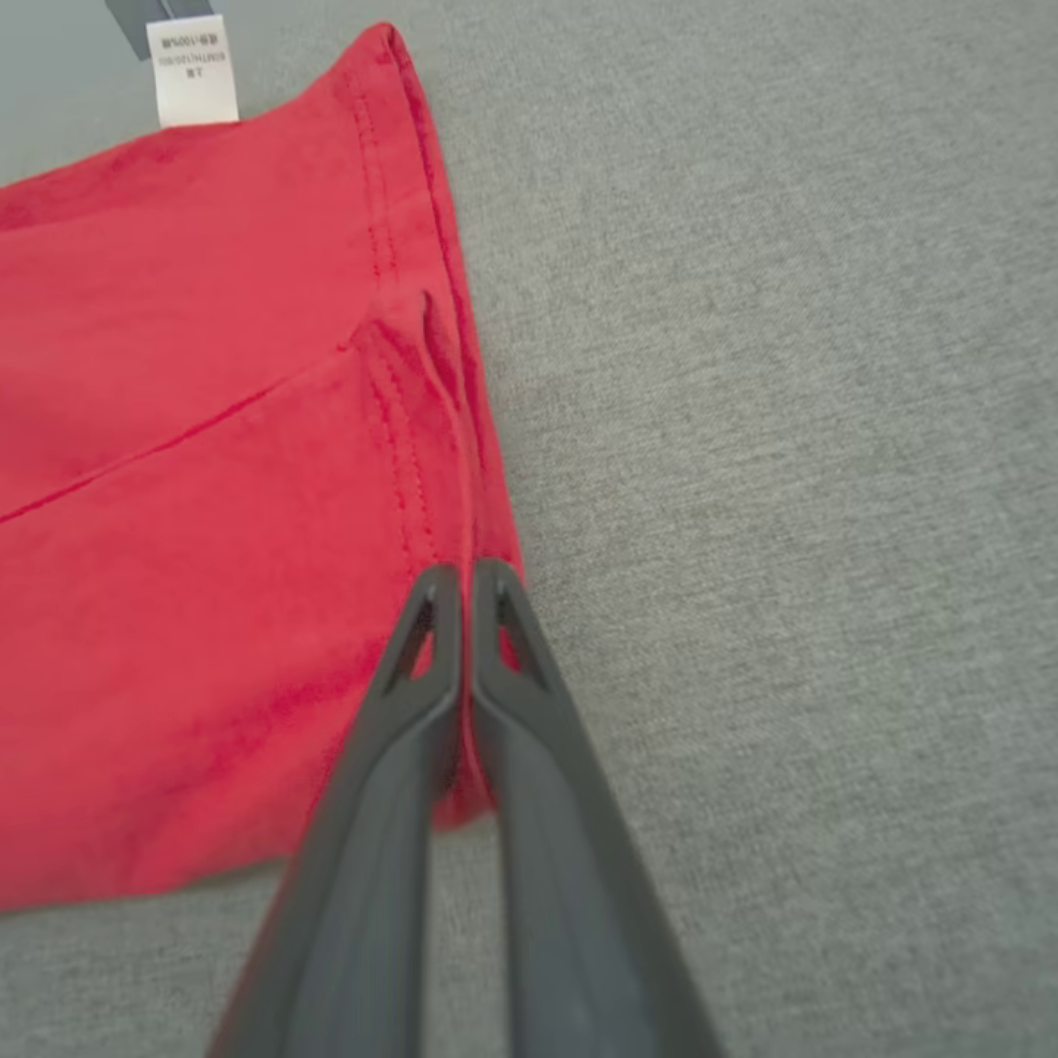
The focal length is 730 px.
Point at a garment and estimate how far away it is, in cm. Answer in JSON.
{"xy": [36, 482], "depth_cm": 17.7}
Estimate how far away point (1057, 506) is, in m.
0.127
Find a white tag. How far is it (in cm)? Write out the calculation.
Pixel: (185, 38)
Edge pixels: (155, 77), (230, 66)
Apparent size = sqrt((230 - 155)^2 + (77 - 66)^2) = 76 px
Real size ≈ 2.6 cm
Depth = focal length * real size / apparent size = 730 * 2.6 / 76 = 25.0 cm
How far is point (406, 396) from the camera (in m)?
0.159
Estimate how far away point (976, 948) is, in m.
0.105
